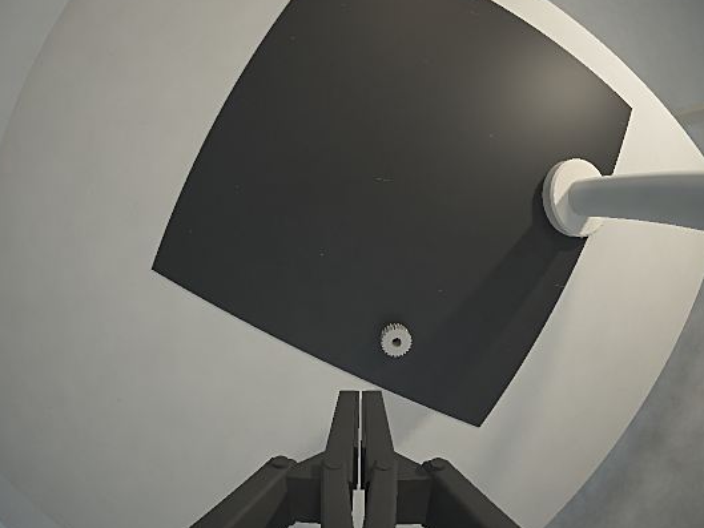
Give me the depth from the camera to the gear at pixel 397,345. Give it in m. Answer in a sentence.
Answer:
The range from the camera to the gear at pixel 397,345 is 0.355 m.
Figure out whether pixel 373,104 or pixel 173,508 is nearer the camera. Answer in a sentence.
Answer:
Checking pixel 173,508 against pixel 373,104, the one with less depth is pixel 373,104.
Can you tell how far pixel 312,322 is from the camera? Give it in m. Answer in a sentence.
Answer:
The distance between the camera and pixel 312,322 comes out to 0.364 m.
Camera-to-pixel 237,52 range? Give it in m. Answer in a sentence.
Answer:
Seen from the camera, pixel 237,52 lies at a depth of 0.327 m.
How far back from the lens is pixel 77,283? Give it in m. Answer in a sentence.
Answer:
Pixel 77,283 appears at a camera distance of 0.358 m.
